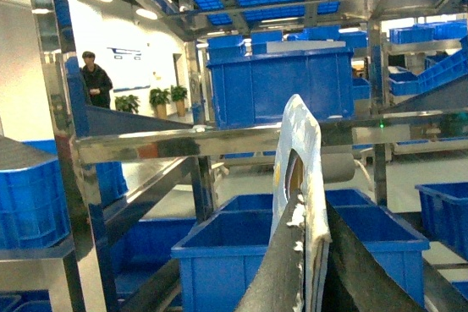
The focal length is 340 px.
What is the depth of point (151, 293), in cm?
82.8
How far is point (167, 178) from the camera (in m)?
1.03
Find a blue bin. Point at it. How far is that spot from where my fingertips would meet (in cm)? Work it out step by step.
Where the fingertips would meet: pixel (303, 201), depth ≈ 10.0 cm
Blue bin: pixel (253, 86), depth ≈ 81.3 cm
Forward = object depth - fingertip depth = 81.3 - 10.0 = 71.3 cm
Right of the fingertips ≈ -5.7 cm
Down from the fingertips ≈ -11.3 cm
Straight-line distance = sqrt(forward^2 + right^2 + down^2) = sqrt(71.3^2 + (-5.7)^2 + (-11.3)^2) = 72.4 cm
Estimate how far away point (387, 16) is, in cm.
113.1
